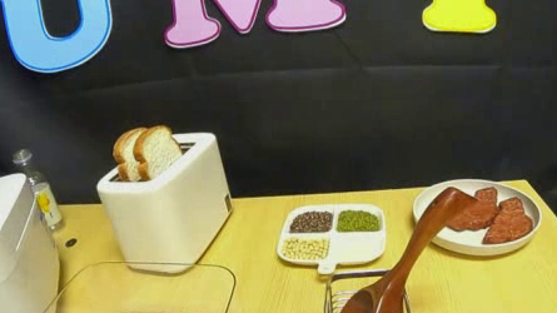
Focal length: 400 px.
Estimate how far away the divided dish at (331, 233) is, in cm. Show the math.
Physical span ≈ 16.3 cm
Edge pixels: (278, 241), (386, 236)
Span in pixels = √((386 − 278)² + (241 − 236)²) = 108 px
Depth = focal length × physical span / span in pixels = 400 × 16.3 / 108 = 60.4 cm
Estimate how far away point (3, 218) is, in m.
0.406
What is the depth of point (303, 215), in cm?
67.1
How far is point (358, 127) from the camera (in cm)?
80.9
